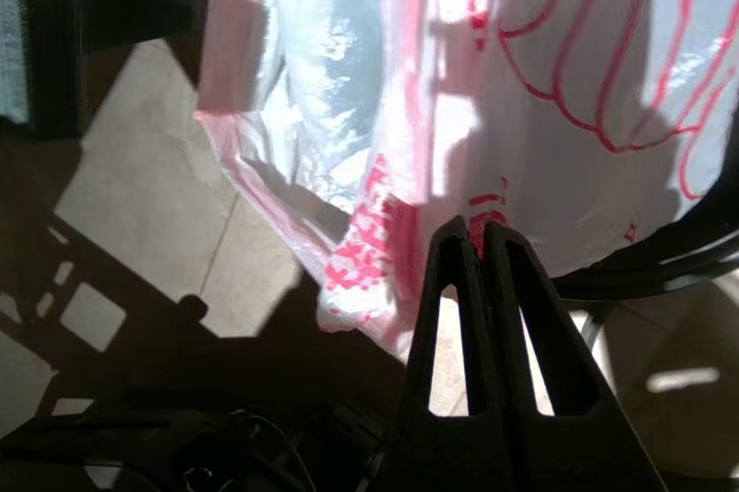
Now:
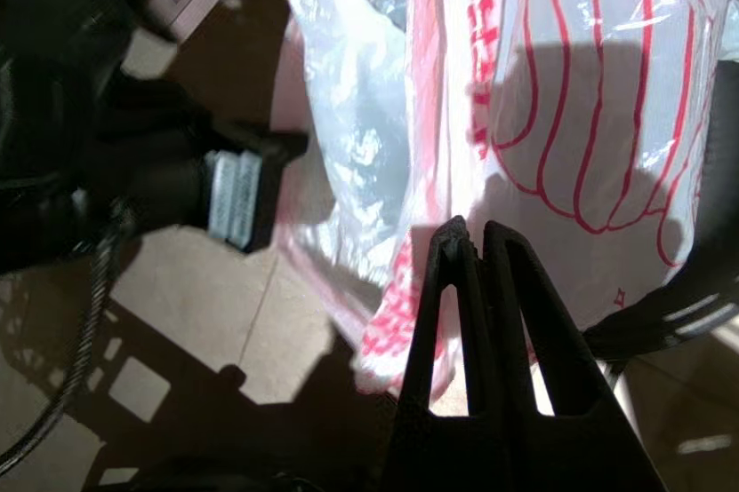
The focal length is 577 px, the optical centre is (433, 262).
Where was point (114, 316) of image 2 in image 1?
[63, 238]
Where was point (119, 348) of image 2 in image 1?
[70, 273]
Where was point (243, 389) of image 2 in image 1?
[204, 321]
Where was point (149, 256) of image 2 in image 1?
[102, 172]
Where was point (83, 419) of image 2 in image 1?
[32, 346]
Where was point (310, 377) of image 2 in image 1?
[275, 312]
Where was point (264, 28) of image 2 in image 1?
out of view
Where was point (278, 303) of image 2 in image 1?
[243, 231]
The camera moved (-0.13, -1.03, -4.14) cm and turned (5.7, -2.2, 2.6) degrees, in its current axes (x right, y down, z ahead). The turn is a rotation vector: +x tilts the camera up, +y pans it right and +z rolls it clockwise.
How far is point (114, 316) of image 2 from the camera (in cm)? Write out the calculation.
Same point in image 1: (63, 238)
Lens distortion: small
Without the rotation = (63, 238) rotated by (-5.7, 2.2, -2.6) degrees = (93, 311)
Shift in x = 93 - 114 = -21 px
Pixels from centre = 93 - 433 = -340 px
Depth = (focal length * move right - pixels from centre * move ahead) / shift = (577 * (-0.13) - (-340) * (-4.14)) / (-21) = (-75.01 - 1407.6) / (-21) = -1482.61 / (-21) = 70.6 cm
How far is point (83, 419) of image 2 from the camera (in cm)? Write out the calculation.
Same point in image 1: (32, 346)
Lens distortion: small
Without the rotation = (32, 346) rotated by (-5.7, 2.2, -2.6) degrees = (62, 420)
Shift in x = 62 - 83 = -21 px
Pixels from centre = 62 - 433 = -371 px
Depth = (focal length * move right - pixels from centre * move ahead) / shift = (577 * (-0.13) - (-371) * (-4.14)) / (-21) = (-75.01 - 1535.94) / (-21) = -1610.95 / (-21) = 76.7 cm
